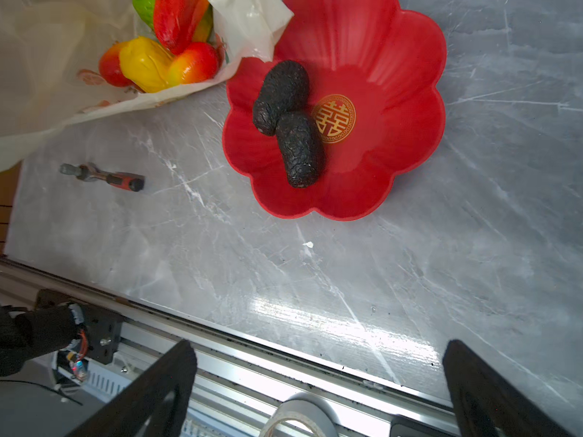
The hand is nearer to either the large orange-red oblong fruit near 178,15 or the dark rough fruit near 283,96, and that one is the dark rough fruit.
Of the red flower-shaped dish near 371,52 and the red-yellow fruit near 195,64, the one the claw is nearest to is the red flower-shaped dish.
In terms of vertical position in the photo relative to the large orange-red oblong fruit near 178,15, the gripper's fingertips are further down.
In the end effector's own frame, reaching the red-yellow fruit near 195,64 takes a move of 16.6 cm left, 10.4 cm up and 31.9 cm forward.
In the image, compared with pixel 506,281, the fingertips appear lower.
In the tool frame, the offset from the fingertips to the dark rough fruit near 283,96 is 4.1 cm left, 7.1 cm up and 24.4 cm forward.
